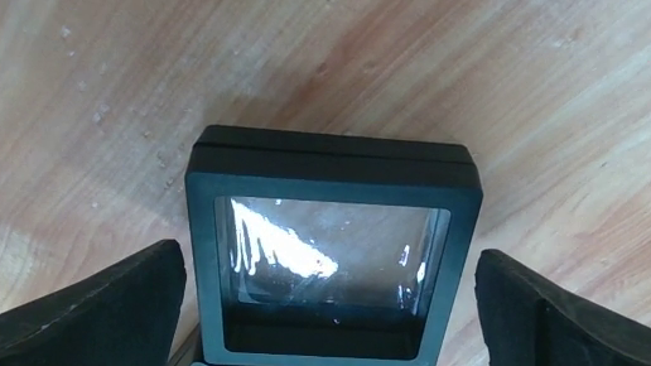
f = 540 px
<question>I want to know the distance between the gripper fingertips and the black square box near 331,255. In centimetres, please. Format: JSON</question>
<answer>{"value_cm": 0.1}</answer>
